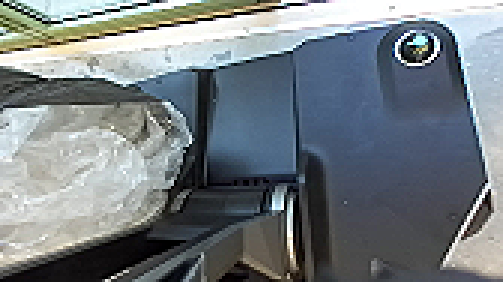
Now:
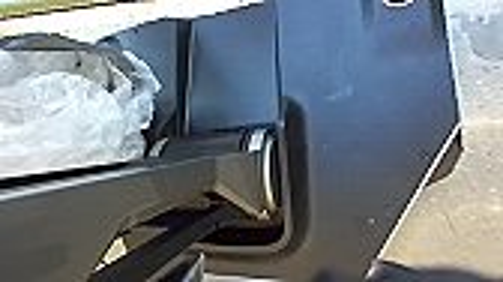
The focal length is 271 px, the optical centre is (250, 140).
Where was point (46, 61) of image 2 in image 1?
[84, 109]
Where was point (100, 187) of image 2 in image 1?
out of view
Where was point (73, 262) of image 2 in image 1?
out of view
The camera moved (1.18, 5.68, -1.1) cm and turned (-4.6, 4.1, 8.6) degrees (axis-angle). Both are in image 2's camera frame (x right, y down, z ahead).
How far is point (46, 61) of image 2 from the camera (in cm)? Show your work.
Match in image 1: (84, 109)
Lens distortion: small
With the camera's turn undone = (84, 109) rotated by (4.6, -4.1, -8.6) degrees = (50, 113)
Shift in y = 113 - 61 = 52 px
Pixels from centre = 113 - 140 = -27 px
Depth = (focal length × move down - pixels from centre × move ahead) / shift = (271 × 5.68 - (-27) × (-1.1)) / 52 = (1539.28 - 29.7) / 52 = 1509.58 / 52 = 29.0 cm
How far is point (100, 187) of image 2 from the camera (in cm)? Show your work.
Match in image 1: out of view, so can't triangulate
Depth by eye ≈ 14.9 cm
